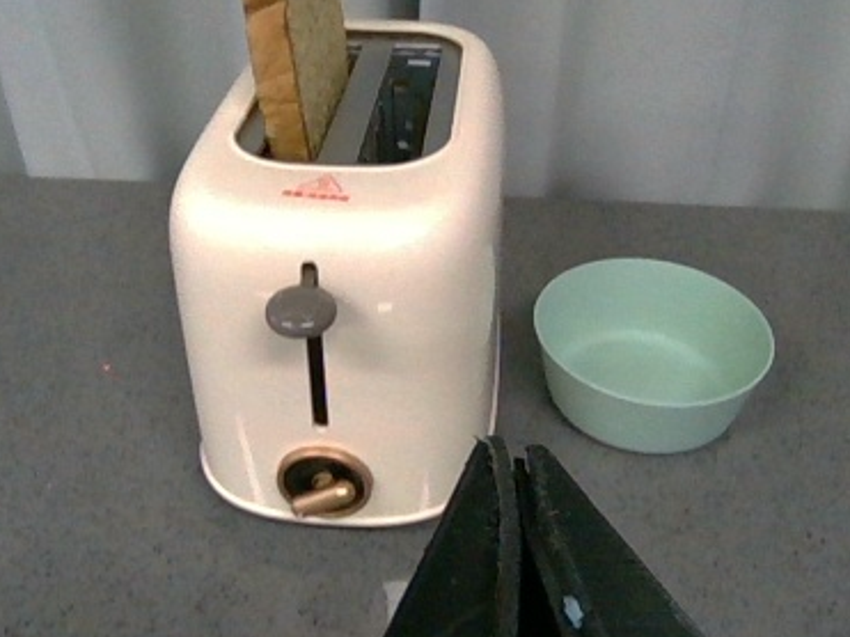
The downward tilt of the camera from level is 35°.
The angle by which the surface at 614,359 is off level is 7°.
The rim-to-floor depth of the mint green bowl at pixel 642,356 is 4 cm.
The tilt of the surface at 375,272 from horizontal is 75°.
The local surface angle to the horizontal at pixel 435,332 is 88°.
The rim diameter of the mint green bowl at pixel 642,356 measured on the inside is 12 cm.
